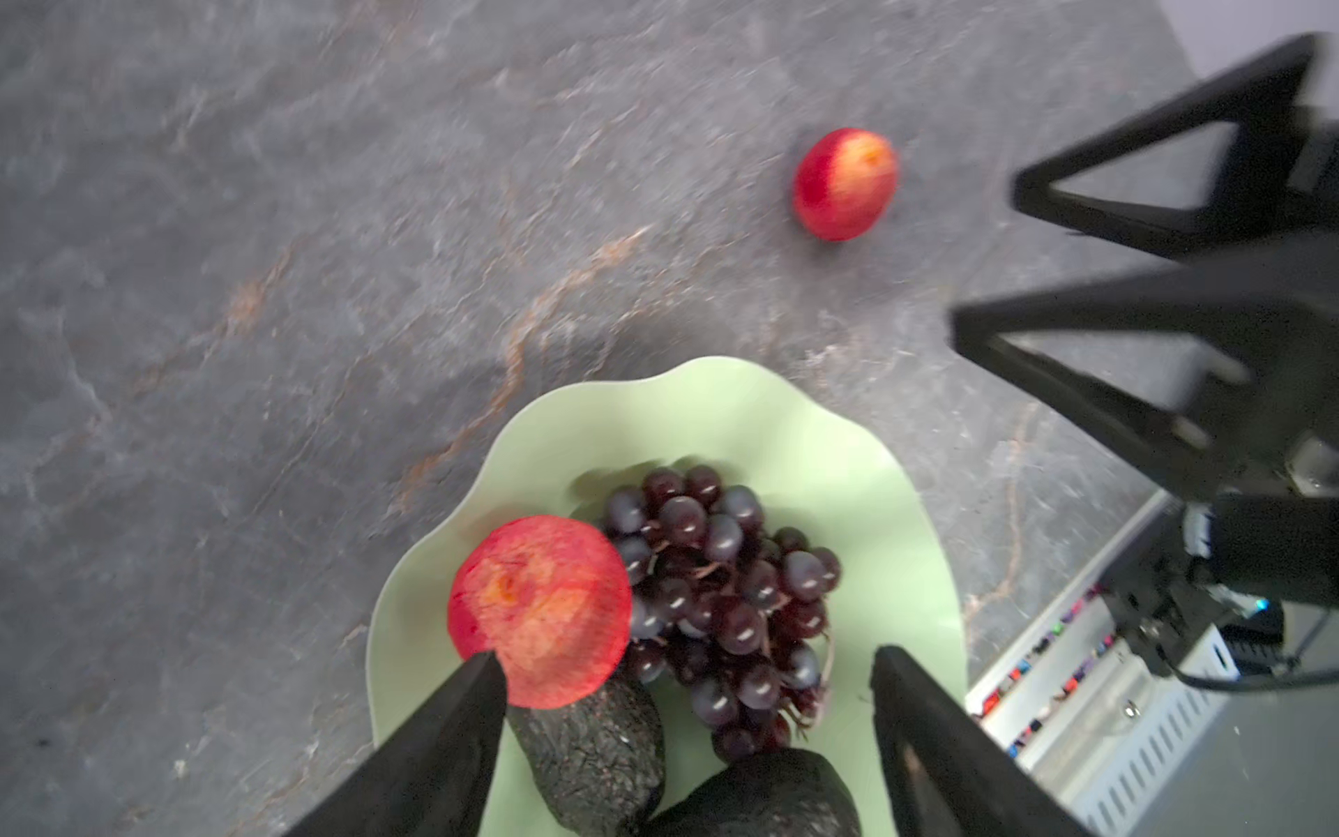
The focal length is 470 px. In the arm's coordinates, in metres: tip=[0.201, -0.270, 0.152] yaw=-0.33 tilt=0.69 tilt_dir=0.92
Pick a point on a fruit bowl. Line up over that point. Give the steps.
Fruit bowl: at (722, 413)
Where the gripper would land: (624, 619)
Error right in the picture ≈ 0.047 m
Error up in the picture ≈ 0.069 m
Picture right, in the arm's axes = (cos(yaw), sin(yaw)) = (cos(-0.33), sin(-0.33)) = (0.946, -0.324)
Picture up, in the arm's axes = (-sin(yaw), cos(yaw)) = (0.324, 0.946)
Move = error right × picture right + error up × picture up = 0.047 × (0.946, -0.324) + 0.069 × (0.324, 0.946) = (0.067, 0.050) m
Goal = tip + move = (0.201, -0.270) + (0.067, 0.050) = (0.268, -0.220) m
Distance to move = √(0.067² + 0.050²) = 0.084 m
Lined up already (within 0.02 m)? 0.084 ≥ 0.02, so no
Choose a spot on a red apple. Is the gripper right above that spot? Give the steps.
Red apple: at (848, 167)
Where the gripper would land: (624, 619)
Error right in the picture ≈ 0.116 m
Error up in the picture ≈ 0.190 m
Picture right, in the arm's axes = (cos(yaw), sin(yaw)) = (cos(-0.33), sin(-0.33)) = (0.946, -0.324)
Picture up, in the arm's axes = (-sin(yaw), cos(yaw)) = (0.324, 0.946)
Move = error right × picture right + error up × picture up = 0.116 × (0.946, -0.324) + 0.190 × (0.324, 0.946) = (0.171, 0.142) m
Goal = tip + move = (0.201, -0.270) + (0.171, 0.142) = (0.372, -0.128) m
Distance to move = √(0.171² + 0.142²) = 0.222 m
Lined up (within 0.02 m)? 0.222 ≥ 0.02, so no
